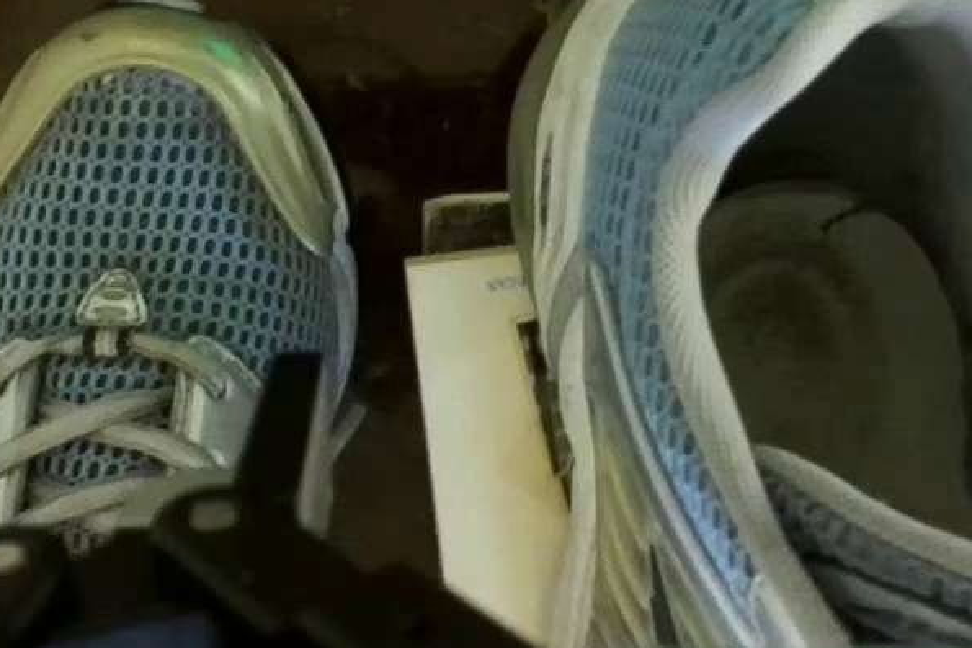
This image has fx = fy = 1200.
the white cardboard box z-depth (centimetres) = 27.0
